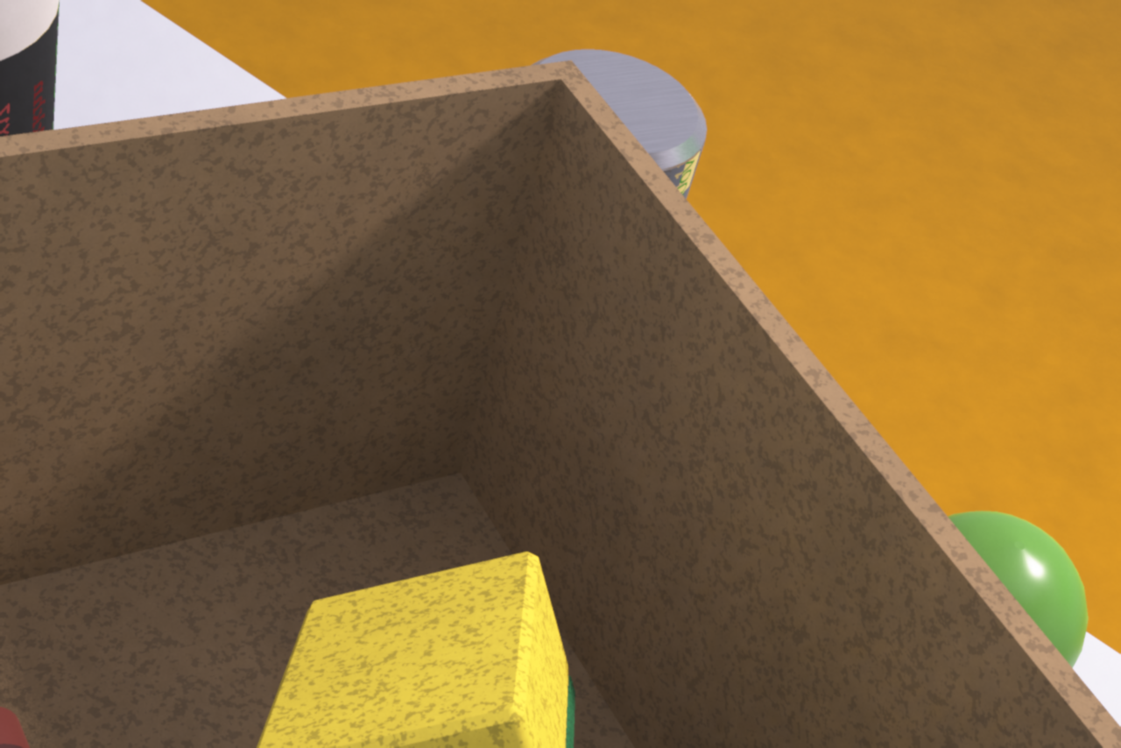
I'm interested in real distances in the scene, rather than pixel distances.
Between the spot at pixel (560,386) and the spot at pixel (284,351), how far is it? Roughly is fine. 85 mm
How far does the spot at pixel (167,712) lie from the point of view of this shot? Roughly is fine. 581 mm
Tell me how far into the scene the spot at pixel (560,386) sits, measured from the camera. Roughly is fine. 604 mm
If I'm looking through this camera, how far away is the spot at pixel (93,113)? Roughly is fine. 786 mm
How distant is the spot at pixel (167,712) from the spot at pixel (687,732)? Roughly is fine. 155 mm
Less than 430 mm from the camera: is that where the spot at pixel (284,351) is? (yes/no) No
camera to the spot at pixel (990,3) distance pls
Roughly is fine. 2832 mm
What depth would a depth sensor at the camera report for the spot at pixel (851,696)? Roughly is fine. 502 mm
